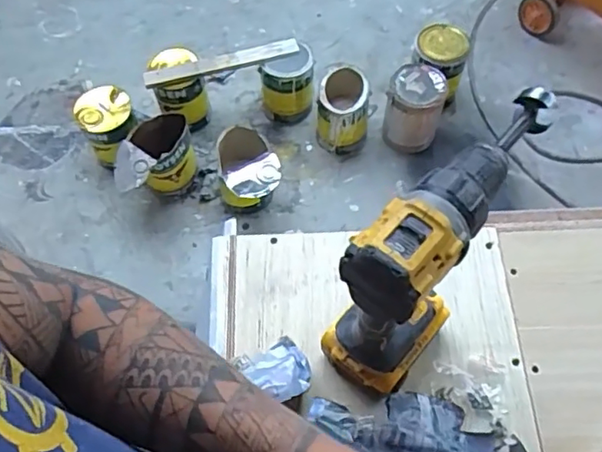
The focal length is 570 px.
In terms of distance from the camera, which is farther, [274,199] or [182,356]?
[274,199]

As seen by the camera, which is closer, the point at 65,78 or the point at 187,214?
the point at 187,214

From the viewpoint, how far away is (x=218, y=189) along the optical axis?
1.73 metres

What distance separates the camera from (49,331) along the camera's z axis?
333 mm

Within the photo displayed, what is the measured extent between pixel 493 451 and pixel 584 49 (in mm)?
1912

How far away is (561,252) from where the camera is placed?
63.5cm

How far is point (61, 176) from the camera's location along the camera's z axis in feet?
5.77

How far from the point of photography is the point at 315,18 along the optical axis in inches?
83.93

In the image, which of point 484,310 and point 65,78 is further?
point 65,78

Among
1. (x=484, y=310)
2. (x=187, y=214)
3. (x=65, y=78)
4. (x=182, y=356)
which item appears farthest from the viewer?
(x=65, y=78)

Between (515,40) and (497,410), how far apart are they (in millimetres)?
1779

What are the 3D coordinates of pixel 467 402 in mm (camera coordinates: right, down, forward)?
(158, 169, 539)

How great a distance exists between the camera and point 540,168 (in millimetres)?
1745

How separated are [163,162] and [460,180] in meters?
1.28

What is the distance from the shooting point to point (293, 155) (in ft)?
6.00

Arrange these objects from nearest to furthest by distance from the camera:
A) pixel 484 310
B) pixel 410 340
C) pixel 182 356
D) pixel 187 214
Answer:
1. pixel 182 356
2. pixel 410 340
3. pixel 484 310
4. pixel 187 214

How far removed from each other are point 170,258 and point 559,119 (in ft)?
4.19

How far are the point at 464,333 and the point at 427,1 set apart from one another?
6.190 ft

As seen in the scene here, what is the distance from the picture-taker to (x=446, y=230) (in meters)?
0.36

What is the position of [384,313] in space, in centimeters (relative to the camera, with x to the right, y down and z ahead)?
(5.6, 6.0, 38.7)

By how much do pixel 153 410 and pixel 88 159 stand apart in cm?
155.1

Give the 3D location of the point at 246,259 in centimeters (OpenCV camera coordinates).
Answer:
(-6.1, 3.9, 63.0)

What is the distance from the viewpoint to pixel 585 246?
640 mm
